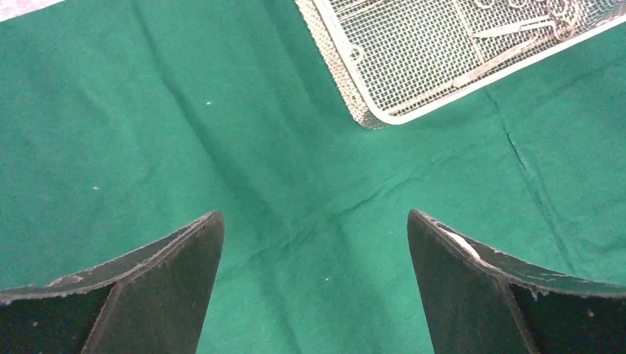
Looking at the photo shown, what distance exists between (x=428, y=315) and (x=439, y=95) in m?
0.290

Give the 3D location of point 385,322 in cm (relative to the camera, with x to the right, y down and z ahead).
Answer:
(7.0, 14.9, 32.7)

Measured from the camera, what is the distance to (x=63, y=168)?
29.5cm

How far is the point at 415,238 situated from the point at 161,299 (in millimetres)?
97

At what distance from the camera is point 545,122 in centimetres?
37.1

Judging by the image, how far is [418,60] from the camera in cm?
35.7

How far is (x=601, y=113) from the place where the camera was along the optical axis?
383 millimetres

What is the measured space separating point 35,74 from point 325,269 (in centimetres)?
33.4

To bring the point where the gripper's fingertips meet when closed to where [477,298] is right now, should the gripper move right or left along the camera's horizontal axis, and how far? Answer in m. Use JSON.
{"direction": "right", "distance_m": 0.044}

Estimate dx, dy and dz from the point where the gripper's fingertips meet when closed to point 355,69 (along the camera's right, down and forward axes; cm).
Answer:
(3.3, -11.0, 11.8)

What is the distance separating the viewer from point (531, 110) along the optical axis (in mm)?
370

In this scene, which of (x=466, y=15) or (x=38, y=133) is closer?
(x=38, y=133)

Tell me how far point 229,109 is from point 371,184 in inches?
6.49

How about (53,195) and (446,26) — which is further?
(446,26)

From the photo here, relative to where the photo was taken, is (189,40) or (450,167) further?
(450,167)

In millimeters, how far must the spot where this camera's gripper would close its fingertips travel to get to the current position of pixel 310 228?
177

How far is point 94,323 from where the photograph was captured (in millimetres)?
63

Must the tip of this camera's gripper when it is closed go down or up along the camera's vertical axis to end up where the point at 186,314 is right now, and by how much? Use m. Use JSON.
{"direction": "down", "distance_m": 0.027}

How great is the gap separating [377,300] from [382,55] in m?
0.263

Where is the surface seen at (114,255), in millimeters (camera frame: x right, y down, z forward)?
(-191, 73, 296)

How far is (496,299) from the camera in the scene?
2.94 inches

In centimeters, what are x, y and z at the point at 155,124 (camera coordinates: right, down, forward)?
(-15.9, -5.2, 31.0)

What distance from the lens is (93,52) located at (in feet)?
1.005

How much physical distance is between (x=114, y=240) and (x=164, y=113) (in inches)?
5.08

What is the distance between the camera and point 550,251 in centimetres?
36.0
